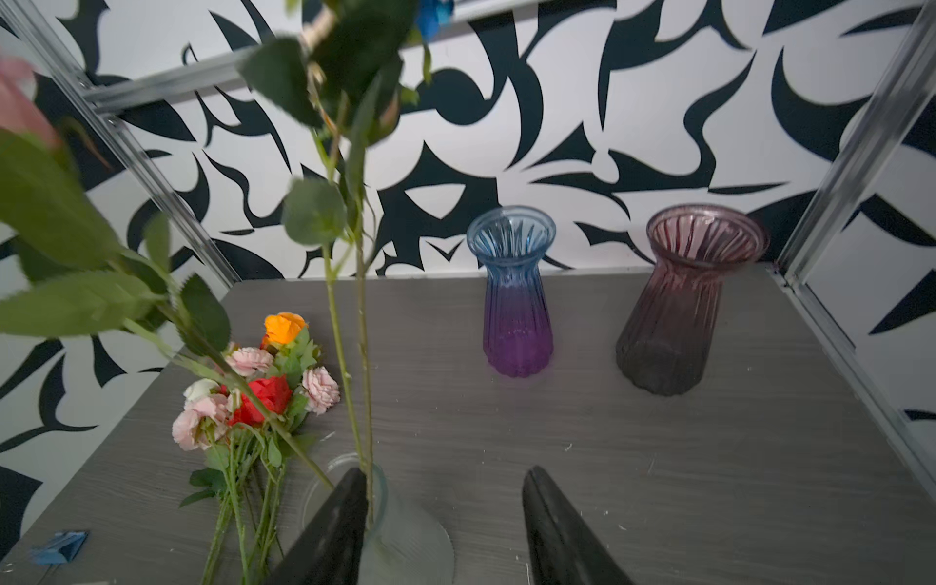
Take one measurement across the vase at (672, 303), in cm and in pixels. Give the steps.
Physical span: about 22.8 cm
Edges: (633, 382), (721, 206)
Span in pixels = sqrt((721 - 633)^2 + (382 - 206)^2) = 197 px
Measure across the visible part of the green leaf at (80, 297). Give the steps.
Physical span: about 2.6 cm
Edges: (78, 272), (83, 334)
Span in pixels = sqrt((83 - 78)^2 + (334 - 272)^2) = 62 px
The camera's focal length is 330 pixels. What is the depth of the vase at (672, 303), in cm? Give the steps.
Depth = focal length * physical span / span in pixels = 330 * 22.8 / 197 = 38.2 cm
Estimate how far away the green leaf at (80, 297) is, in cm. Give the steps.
Depth = focal length * physical span / span in pixels = 330 * 2.6 / 62 = 13.8 cm
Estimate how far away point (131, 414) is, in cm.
59.2
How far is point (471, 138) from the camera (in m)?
0.53
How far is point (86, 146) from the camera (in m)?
0.60
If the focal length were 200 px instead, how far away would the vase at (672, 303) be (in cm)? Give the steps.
Depth = focal length * physical span / span in pixels = 200 * 22.8 / 197 = 23.1 cm
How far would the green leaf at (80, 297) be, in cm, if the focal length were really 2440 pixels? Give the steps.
Depth = focal length * physical span / span in pixels = 2440 * 2.6 / 62 = 102.3 cm
